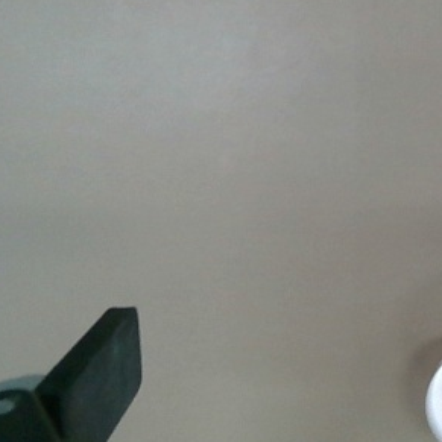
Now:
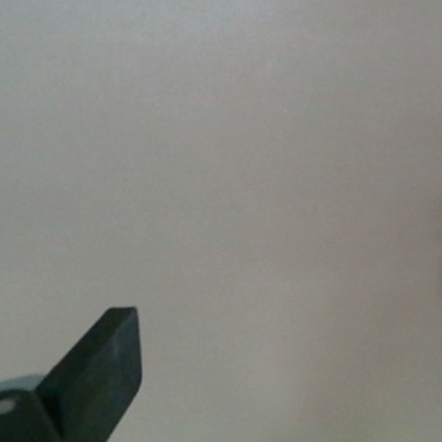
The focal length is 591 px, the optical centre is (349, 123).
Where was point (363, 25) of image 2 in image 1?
[318, 122]
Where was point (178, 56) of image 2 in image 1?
[132, 152]
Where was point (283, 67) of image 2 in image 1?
[237, 164]
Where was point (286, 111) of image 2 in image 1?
[240, 209]
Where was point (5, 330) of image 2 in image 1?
out of view
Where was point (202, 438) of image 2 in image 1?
out of view
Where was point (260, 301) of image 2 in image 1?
[213, 405]
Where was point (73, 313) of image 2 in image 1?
hidden
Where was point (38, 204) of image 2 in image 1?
out of view
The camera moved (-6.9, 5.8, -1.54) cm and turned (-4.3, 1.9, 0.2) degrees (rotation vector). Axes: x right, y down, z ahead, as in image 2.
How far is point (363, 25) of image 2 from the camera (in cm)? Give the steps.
Same point in image 1: (318, 122)
Lens distortion: small
Corrected for the turn = (318, 122) rotated by (4.3, -1.9, -0.2) degrees = (298, 78)
Parallax in x = 298 - 363 = -65 px
Pixels from centre = 298 - 349 = -51 px
Depth = (focal length * move right - pixels from centre * move ahead) / parallax = (591 * (-6.9) - (-51) * (-1.54)) / (-65) = (-4077.9 - 78.54) / (-65) = -4156.44 / (-65) = 63.9 cm
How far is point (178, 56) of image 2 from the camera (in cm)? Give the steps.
Same point in image 1: (132, 152)
Lens distortion: small
Corrected for the turn = (132, 152) rotated by (4.3, -1.9, -0.2) degrees = (110, 109)
Parallax in x = 110 - 178 = -68 px
Pixels from centre = 110 - 349 = -239 px
Depth = (focal length * move right - pixels from centre * move ahead) / parallax = (591 * (-6.9) - (-239) * (-1.54)) / (-68) = (-4077.9 - 368.06) / (-68) = -4445.96 / (-68) = 65.4 cm
